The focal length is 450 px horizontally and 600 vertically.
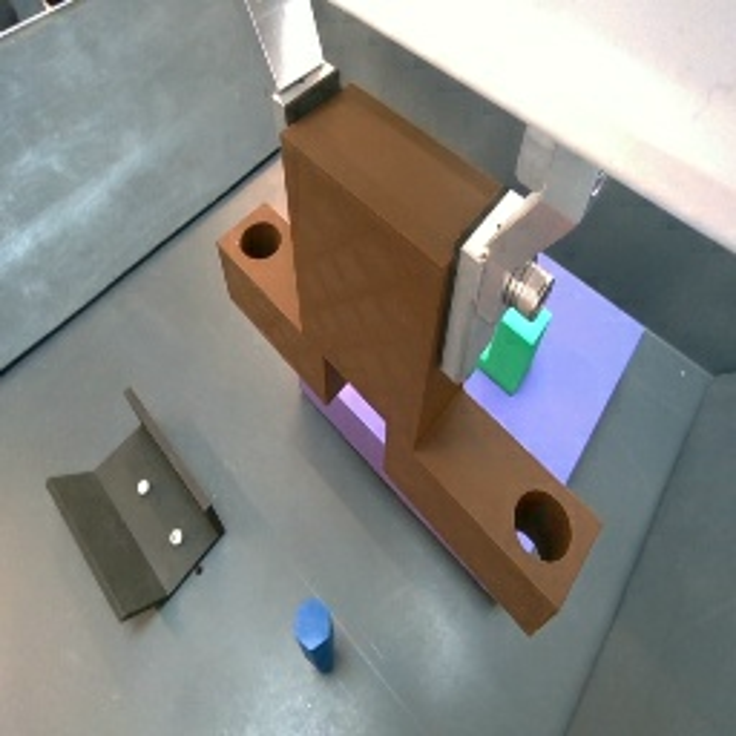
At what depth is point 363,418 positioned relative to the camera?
1.221ft

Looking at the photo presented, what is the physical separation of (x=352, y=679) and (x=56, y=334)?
40.6cm

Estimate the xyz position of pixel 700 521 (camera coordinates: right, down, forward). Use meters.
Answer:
(0.272, 0.093, 0.355)

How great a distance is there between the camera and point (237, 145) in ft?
1.88

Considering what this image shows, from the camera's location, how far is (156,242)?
0.53 metres

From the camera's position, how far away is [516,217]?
97 millimetres

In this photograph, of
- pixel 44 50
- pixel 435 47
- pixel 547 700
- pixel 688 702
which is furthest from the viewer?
pixel 44 50

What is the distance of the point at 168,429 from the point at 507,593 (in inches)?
14.21

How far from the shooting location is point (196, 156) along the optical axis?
549 millimetres

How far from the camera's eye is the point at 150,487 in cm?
39.8

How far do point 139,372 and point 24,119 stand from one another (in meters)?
0.23

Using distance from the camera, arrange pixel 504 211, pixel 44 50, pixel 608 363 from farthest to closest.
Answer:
1. pixel 44 50
2. pixel 608 363
3. pixel 504 211

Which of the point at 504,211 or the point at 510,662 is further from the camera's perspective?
the point at 510,662

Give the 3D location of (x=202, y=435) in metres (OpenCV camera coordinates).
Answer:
(-0.150, 0.049, 0.427)

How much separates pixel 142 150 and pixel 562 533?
538 millimetres

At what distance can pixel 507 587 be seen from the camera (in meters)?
0.15

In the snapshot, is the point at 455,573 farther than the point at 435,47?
Yes

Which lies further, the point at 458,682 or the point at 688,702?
the point at 458,682

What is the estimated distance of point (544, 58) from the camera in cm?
6.8

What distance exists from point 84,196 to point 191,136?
5.21 inches

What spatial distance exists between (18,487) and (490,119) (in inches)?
21.98

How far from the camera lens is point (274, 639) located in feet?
1.15

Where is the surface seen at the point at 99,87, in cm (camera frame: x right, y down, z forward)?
(-28.9, -23.3, 49.3)
